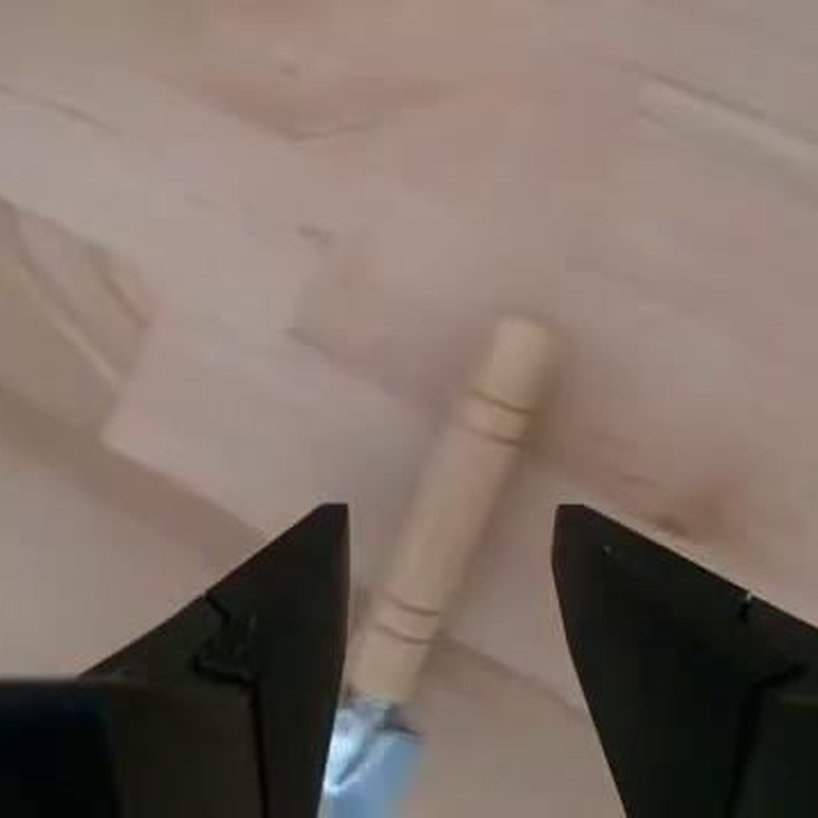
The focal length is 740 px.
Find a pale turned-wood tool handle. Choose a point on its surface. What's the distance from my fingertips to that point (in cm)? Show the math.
Where the fingertips would meet: pixel (458, 544), depth ≈ 11.0 cm
Pale turned-wood tool handle: pixel (466, 469), depth ≈ 16.3 cm
Ahead = object depth − fingertip depth = 16.3 − 11.0 = 5.3 cm
Right of the fingertips ≈ 0.7 cm
Down from the fingertips ≈ -0.7 cm
Straight-line distance = √(ahead² + right² + down²) = √(5.3² + 0.7² + (-0.7)²) = 5.4 cm
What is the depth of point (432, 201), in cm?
18.1
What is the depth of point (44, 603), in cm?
19.8
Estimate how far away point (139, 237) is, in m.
0.19
